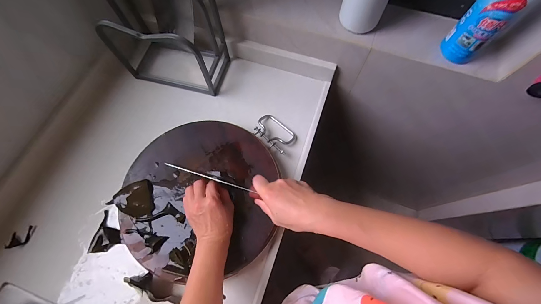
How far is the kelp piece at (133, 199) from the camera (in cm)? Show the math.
Edges: (105, 203), (154, 203)
Physical span ≈ 9.1 cm
Apparent span = 154 − 105 = 49 px
Focal length ≈ 240 px
Distance = focal length × physical span ÷ apparent span = 240 × 9.1 ÷ 49 = 44.6 cm
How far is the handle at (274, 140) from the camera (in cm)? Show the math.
Edges: (259, 118), (292, 143)
Physical span ≈ 9.4 cm
Apparent span = √((292 − 259)² + (143 − 118)²) = 41 px
Distance = focal length × physical span ÷ apparent span = 240 × 9.4 ÷ 41 = 55.0 cm
